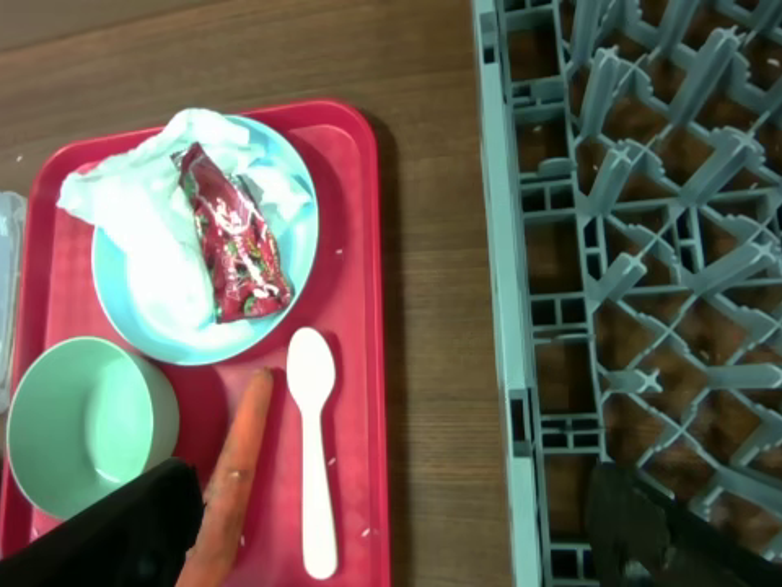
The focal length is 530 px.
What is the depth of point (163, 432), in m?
0.358
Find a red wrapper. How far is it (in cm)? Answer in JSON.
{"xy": [237, 238], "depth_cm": 37.2}
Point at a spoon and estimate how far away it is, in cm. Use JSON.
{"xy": [308, 364], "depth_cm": 35.5}
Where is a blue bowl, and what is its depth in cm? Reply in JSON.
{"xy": [210, 344], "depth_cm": 37.9}
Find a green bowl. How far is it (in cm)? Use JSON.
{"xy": [92, 423], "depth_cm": 39.9}
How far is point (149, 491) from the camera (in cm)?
7.7
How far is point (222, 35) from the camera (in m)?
0.434
